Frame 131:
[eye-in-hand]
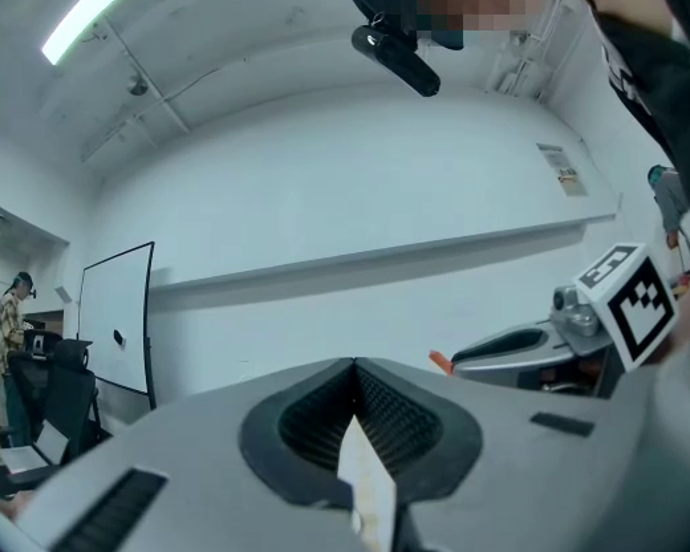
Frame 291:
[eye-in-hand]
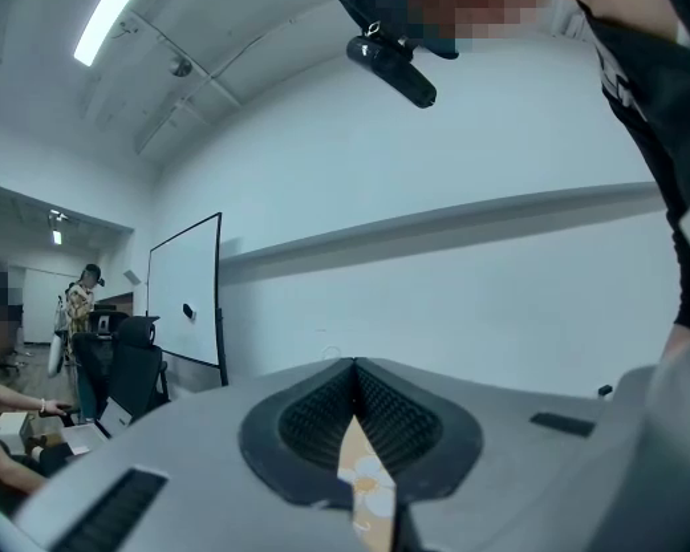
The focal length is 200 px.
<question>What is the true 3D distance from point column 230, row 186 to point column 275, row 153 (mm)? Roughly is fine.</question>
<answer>443</answer>
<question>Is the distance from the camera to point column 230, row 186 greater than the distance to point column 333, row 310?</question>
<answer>Yep.</answer>
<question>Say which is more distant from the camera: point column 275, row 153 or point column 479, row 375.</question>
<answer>point column 275, row 153</answer>
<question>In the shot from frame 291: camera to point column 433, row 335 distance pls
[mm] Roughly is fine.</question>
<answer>868</answer>
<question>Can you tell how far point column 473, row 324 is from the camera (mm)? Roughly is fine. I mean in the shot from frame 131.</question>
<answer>948</answer>
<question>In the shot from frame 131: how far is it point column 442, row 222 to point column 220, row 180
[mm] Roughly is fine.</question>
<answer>1434</answer>
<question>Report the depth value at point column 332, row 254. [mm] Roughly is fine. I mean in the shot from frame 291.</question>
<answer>1079</answer>
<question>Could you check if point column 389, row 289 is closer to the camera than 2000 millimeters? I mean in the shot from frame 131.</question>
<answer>Yep.</answer>
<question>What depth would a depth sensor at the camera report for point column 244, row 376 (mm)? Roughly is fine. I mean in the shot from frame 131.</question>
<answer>1043</answer>
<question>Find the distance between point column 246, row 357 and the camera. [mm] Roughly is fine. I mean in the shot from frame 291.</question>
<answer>1304</answer>
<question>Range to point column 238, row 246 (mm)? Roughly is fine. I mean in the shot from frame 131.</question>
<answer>1038</answer>
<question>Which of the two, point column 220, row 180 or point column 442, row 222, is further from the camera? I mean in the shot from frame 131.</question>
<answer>point column 220, row 180</answer>
